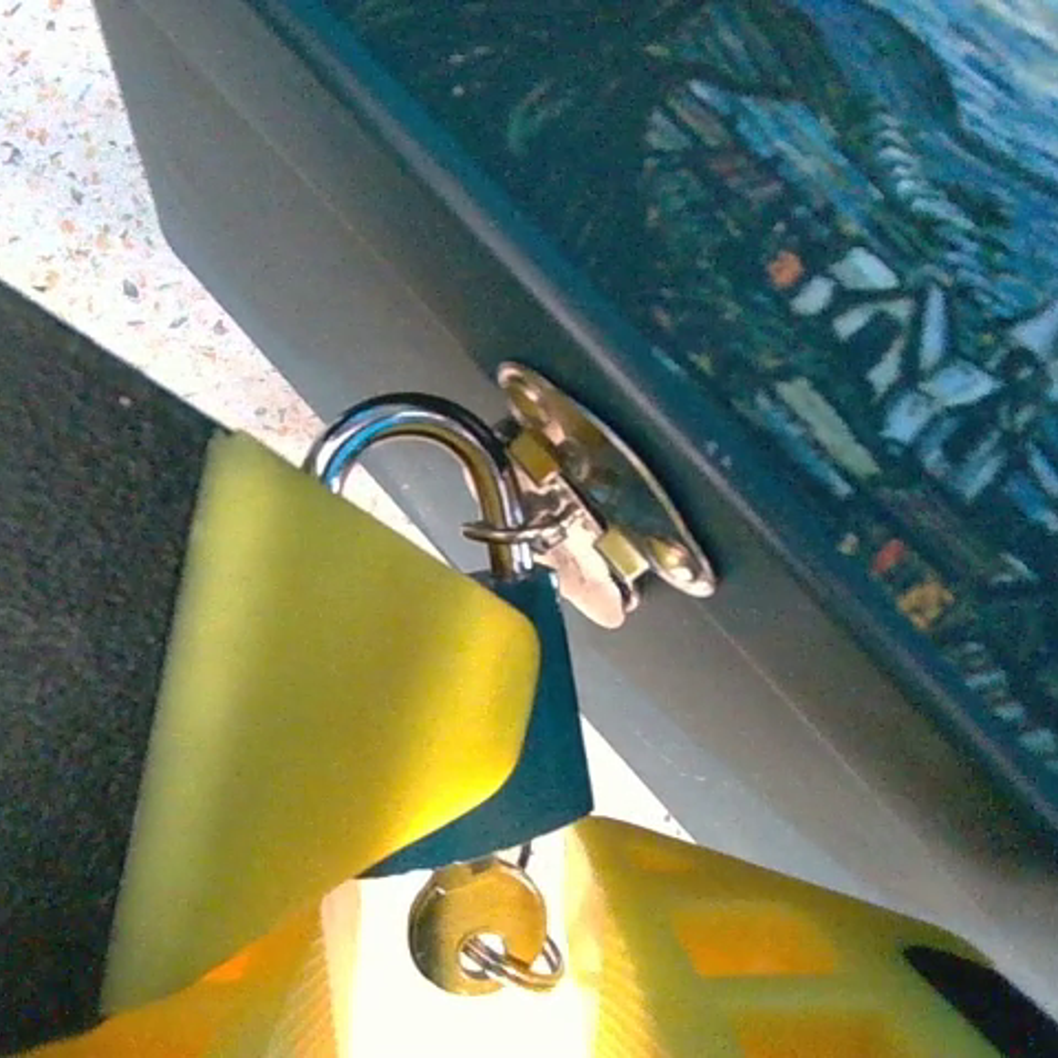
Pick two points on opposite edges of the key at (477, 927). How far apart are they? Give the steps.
True size ≈ 1.4 cm
Edge pixels: (408, 932), (548, 922)
Size in the image = √((548 − 408)² + (932 − 922)²) = 140 px
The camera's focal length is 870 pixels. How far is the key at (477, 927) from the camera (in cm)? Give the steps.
Distance = focal length × true size / size in the image = 870 × 1.4 / 140 = 8.7 cm
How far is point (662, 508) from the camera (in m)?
0.066
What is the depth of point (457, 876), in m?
0.085
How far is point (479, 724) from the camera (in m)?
0.069
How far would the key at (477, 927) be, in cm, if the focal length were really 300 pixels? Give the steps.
Distance = focal length × true size / size in the image = 300 × 1.4 / 140 = 3.0 cm
